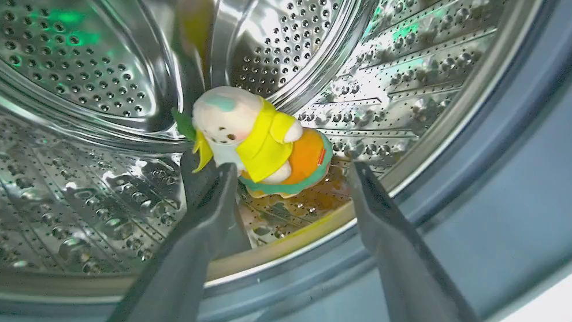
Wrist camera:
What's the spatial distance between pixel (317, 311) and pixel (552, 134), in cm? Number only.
16.2
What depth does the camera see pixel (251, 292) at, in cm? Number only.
18.7
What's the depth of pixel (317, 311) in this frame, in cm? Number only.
17.4
